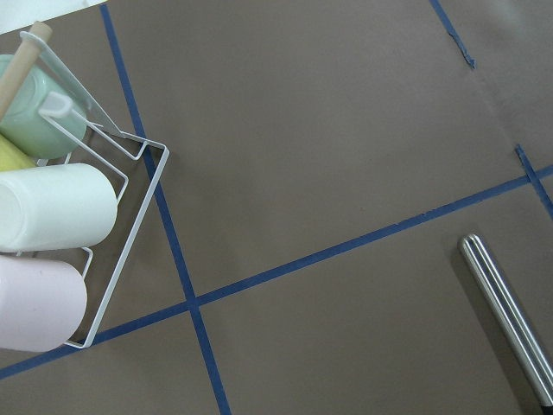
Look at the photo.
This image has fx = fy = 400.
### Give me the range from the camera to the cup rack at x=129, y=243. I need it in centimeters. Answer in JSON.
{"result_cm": 43.1}

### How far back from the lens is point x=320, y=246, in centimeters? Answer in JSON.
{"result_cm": 43.2}

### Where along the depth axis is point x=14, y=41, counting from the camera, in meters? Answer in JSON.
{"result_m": 0.501}

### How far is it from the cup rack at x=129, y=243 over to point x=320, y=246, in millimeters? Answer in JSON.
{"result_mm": 206}

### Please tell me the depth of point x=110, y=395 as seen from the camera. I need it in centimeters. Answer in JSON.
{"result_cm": 39.5}

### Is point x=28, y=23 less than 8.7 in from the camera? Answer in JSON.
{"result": false}

